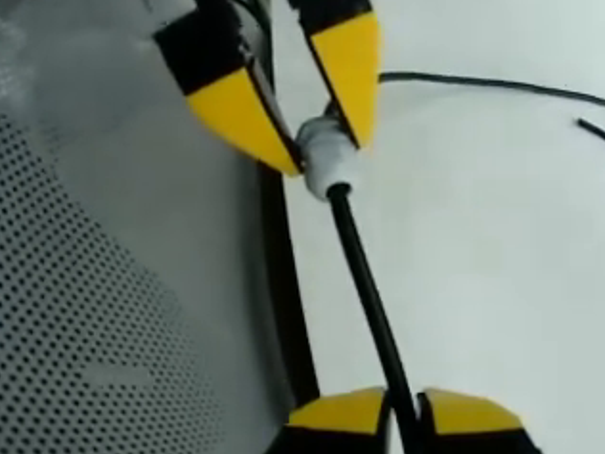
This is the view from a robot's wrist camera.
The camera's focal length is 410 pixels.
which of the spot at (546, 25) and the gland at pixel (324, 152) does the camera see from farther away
the spot at (546, 25)
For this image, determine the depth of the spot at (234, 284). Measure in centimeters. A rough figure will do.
23 centimeters
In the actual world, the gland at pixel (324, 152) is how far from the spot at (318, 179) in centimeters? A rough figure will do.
1 centimeter
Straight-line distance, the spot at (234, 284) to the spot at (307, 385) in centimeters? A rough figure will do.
7 centimeters
